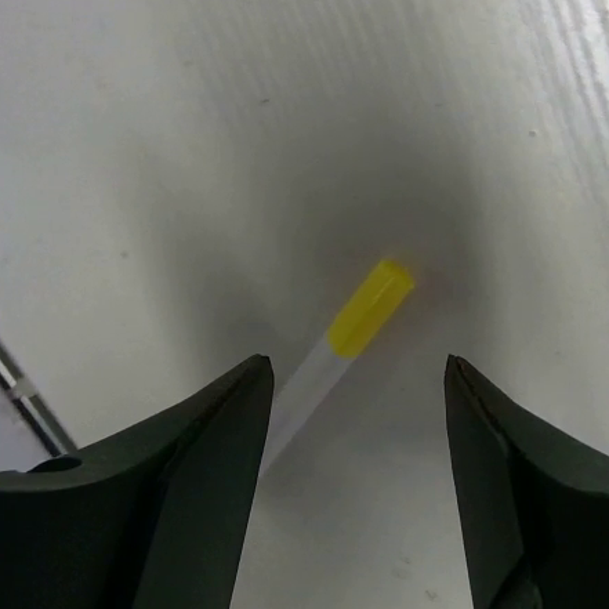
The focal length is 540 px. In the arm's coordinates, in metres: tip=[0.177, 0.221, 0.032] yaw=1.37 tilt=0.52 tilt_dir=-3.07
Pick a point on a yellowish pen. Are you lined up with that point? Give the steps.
Yellowish pen: pixel (387, 285)
Going straight down, the gripper lands at: (368, 341)
Gap right in the image ≈ 0.005 m
Gap up in the image ≈ 0.018 m
Image right, in the arm's axes = (cos(yaw), sin(yaw)) = (cos(1.37), sin(1.37)) = (0.199, 0.980)
Image up, in the arm's axes = (-sin(yaw), cos(yaw)) = (-0.980, 0.199)
Move = gap right × image right + gap up × image up = 0.005 × (0.199, 0.980) + 0.018 × (-0.980, 0.199) = (-0.017, 0.008) m
New position = tip + move = (0.177, 0.221) + (-0.017, 0.008) = (0.160, 0.229) m
Distance to move = √((-0.017)² + 0.008²) = 0.019 m
Lined up (within 0.02 m)? 0.019 < 0.02, so yes
